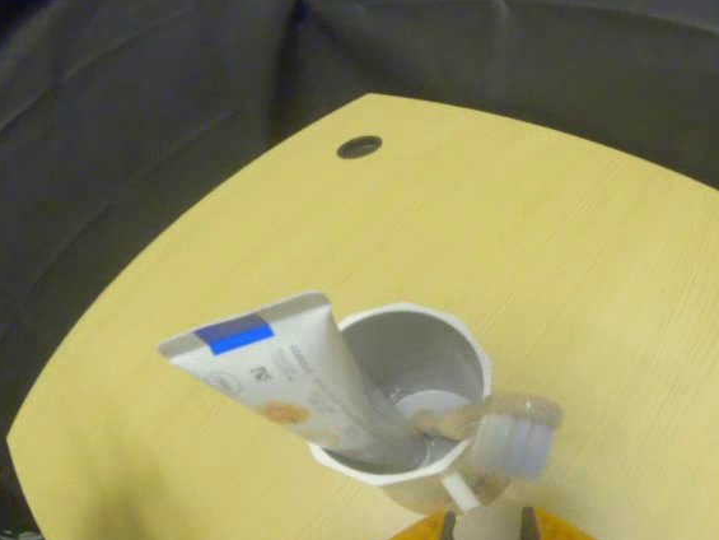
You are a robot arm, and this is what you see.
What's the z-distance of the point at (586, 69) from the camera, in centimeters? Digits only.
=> 39.9
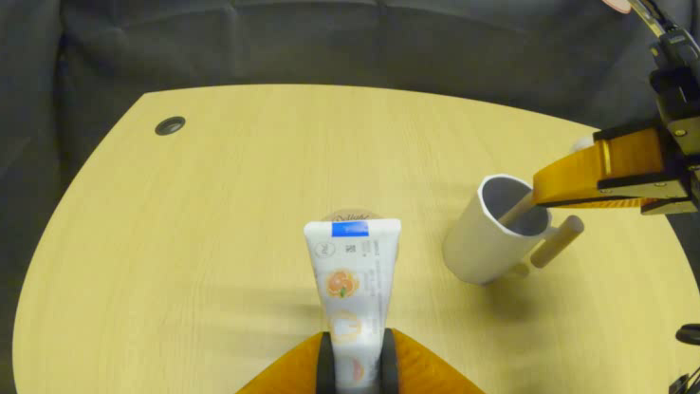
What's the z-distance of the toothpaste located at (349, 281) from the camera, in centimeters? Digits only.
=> 11.7
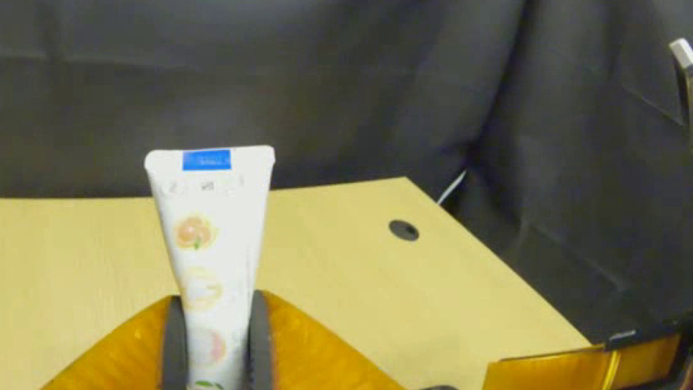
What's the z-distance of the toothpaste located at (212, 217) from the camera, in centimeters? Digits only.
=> 10.9
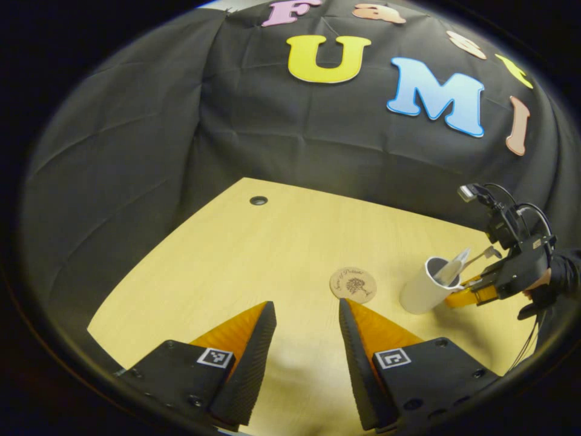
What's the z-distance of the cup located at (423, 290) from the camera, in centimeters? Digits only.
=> 26.7
